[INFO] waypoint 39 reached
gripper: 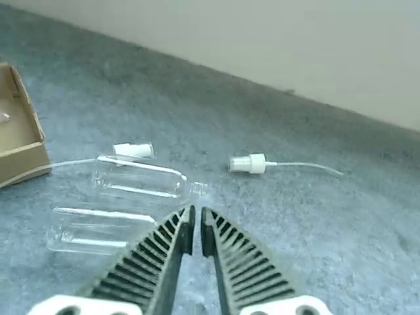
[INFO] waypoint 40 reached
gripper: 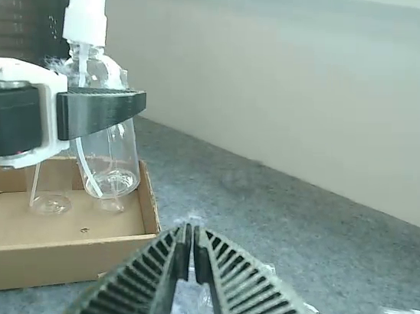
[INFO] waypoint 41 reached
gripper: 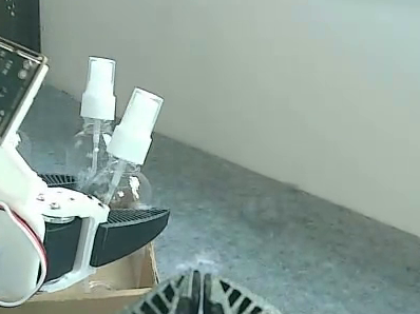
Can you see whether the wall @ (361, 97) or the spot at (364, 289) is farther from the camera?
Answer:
The wall @ (361, 97)
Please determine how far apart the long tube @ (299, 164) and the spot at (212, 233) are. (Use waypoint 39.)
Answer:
About 27.8 centimeters
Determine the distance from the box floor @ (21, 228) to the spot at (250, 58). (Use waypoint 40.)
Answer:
About 35.1 centimeters
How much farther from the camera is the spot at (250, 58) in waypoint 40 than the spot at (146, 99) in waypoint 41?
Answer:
21.9 centimeters
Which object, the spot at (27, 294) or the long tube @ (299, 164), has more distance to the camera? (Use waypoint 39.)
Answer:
The long tube @ (299, 164)
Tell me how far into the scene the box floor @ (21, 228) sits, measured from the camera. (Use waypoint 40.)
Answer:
About 32.4 centimeters
